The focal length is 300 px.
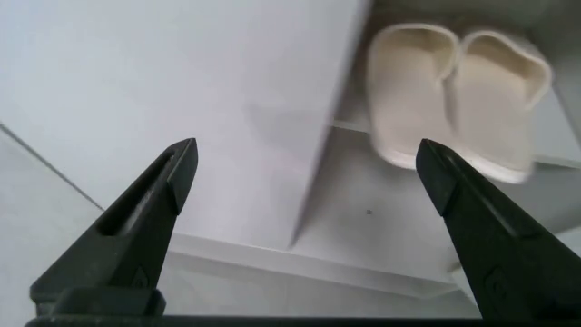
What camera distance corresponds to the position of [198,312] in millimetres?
468

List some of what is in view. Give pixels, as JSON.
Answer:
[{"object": "white slippers", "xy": [459, 92]}]
